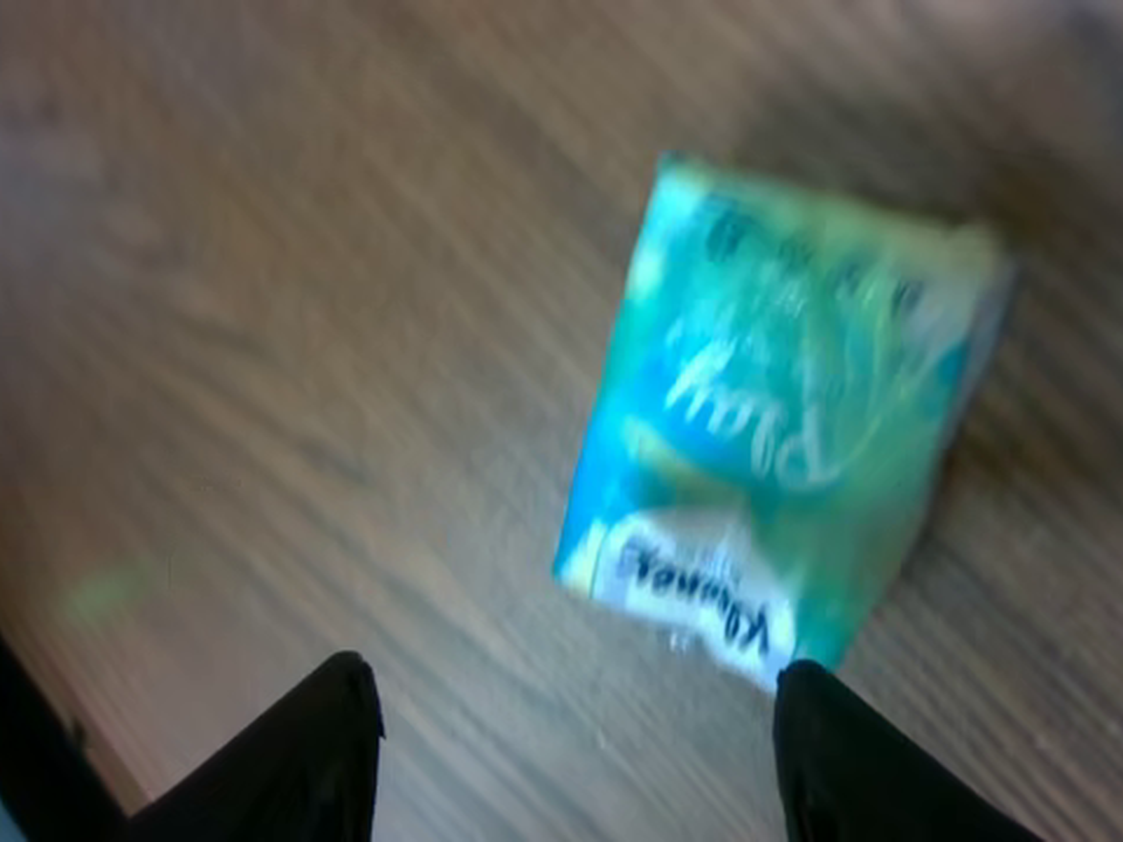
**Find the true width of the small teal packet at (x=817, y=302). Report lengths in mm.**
Approximately 50 mm.

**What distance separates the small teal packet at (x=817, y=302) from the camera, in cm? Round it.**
The depth is 10 cm.

